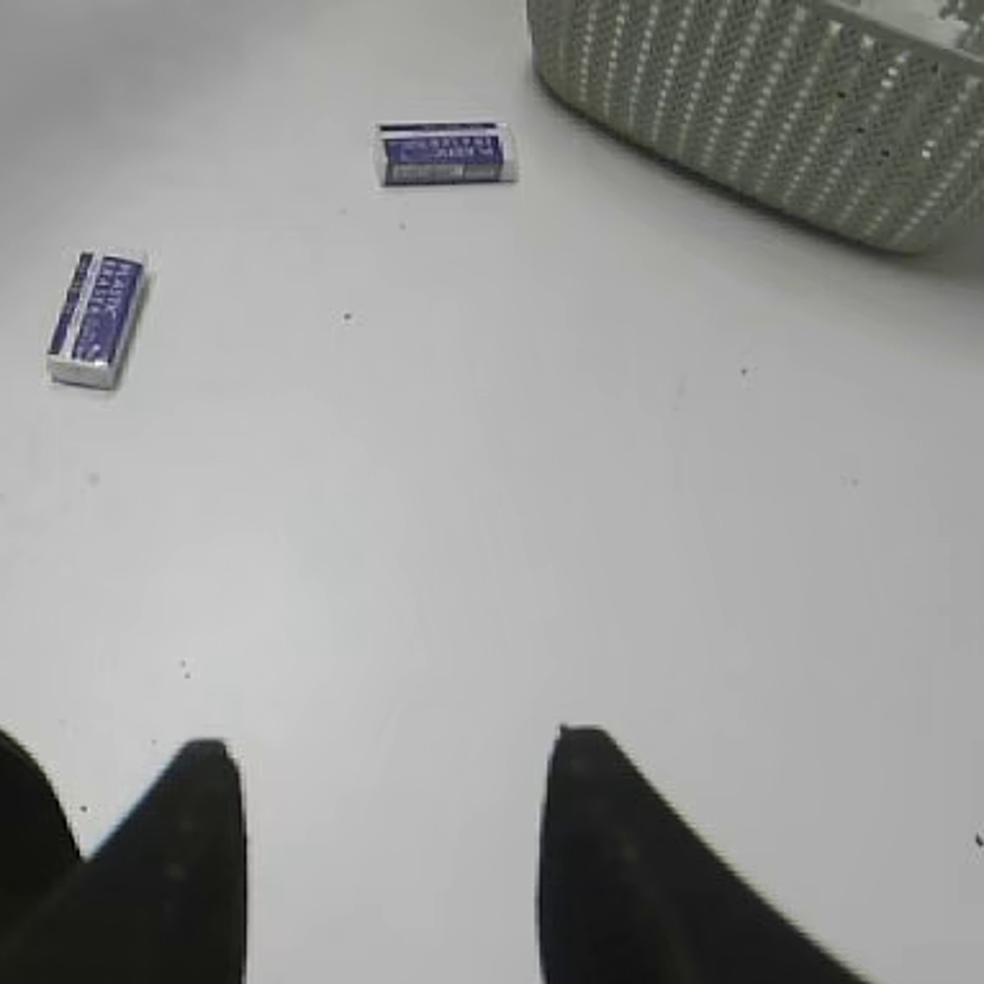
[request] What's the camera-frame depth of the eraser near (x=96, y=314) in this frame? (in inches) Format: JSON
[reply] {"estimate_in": 15.1}
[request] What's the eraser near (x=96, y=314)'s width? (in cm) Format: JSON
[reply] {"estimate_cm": 2.2}
